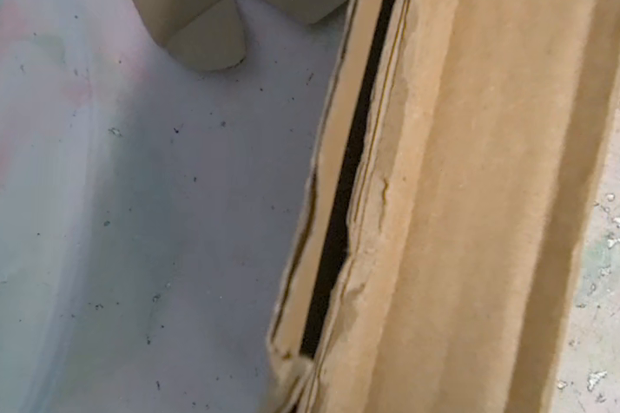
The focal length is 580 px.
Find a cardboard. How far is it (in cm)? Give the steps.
Position in the image: (425, 273)
Edges: (317, 149), (587, 212)
Apparent span = sqrt((587 - 317)^2 + (212 - 149)^2) = 277 px
Real span: about 5.4 cm
Depth = focal length * real span / apparent span = 580 * 5.4 / 277 = 11.3 cm
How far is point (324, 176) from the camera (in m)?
0.10
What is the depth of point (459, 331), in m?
0.11
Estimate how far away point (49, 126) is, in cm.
33.1
